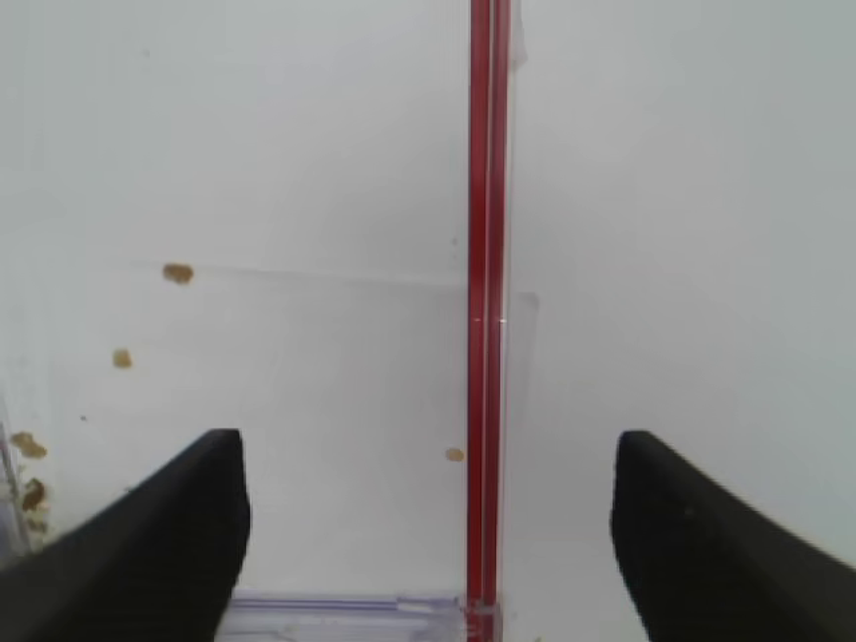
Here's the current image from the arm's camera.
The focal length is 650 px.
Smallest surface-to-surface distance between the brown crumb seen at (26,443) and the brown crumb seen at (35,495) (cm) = 0.9
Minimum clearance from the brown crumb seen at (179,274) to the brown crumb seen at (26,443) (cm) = 7.5
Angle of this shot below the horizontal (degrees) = 71
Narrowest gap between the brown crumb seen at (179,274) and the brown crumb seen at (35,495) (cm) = 8.9
